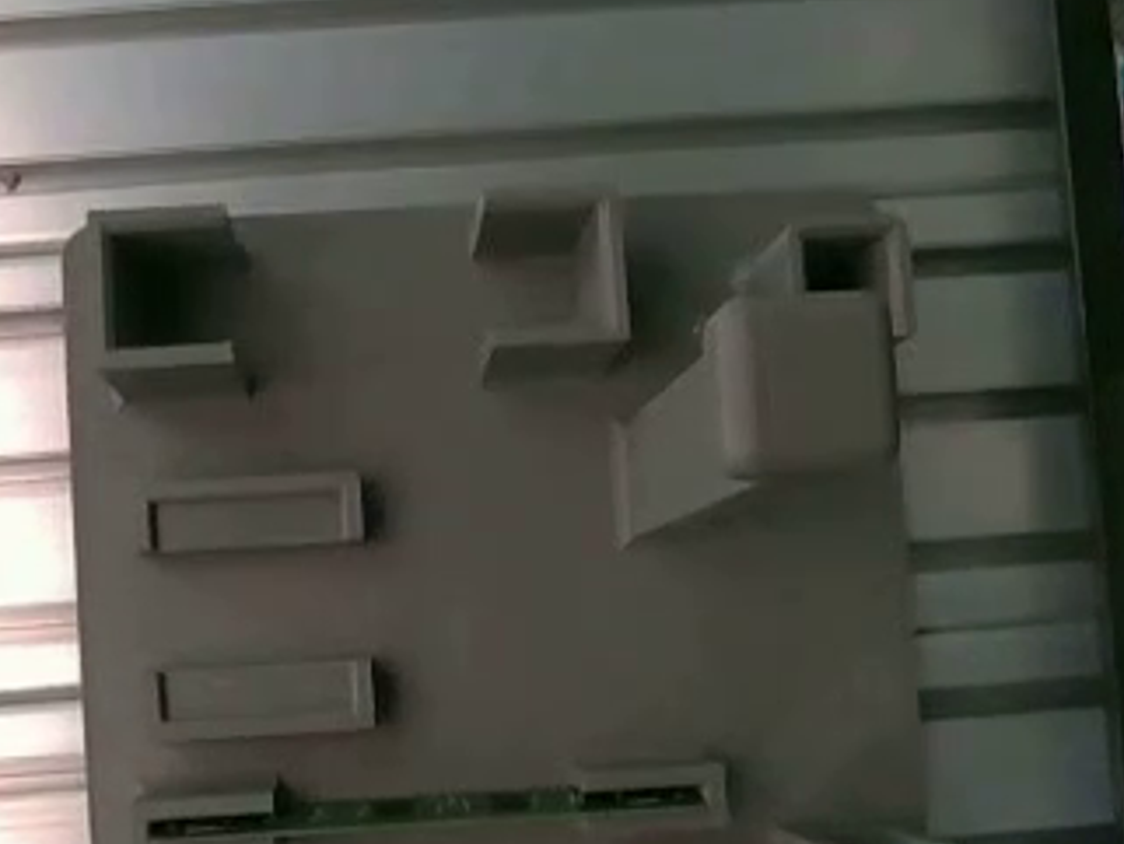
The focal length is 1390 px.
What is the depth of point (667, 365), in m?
0.366
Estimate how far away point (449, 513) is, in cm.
36.2
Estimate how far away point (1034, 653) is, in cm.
37.2
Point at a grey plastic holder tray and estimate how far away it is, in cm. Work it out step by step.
Position in the image: (495, 558)
Opposite edges: (83, 618), (908, 570)
Apparent size = √((908 - 83)² + (618 - 570)²) = 826 px
True size ≈ 21.6 cm
Depth = focal length × true size / apparent size = 1390 × 21.6 / 826 = 36.3 cm
